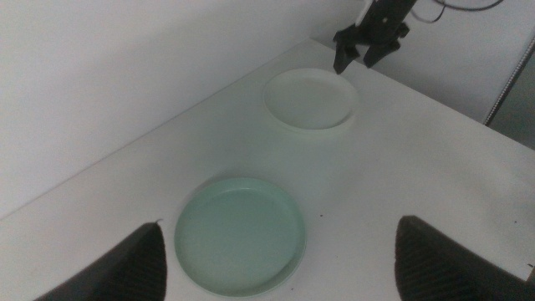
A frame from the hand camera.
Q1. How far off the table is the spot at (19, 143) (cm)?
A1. 12.2 cm

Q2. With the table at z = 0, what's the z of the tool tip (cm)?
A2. 39.8 cm

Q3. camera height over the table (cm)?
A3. 50.7 cm

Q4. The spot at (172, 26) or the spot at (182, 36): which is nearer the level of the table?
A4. the spot at (182, 36)

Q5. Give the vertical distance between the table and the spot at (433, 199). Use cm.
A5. 0.0 cm

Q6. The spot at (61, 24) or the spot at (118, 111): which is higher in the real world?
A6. the spot at (61, 24)

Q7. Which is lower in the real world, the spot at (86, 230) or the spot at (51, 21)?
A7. the spot at (86, 230)

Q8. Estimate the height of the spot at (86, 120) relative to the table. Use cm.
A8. 10.1 cm

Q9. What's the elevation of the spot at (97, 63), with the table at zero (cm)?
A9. 18.3 cm

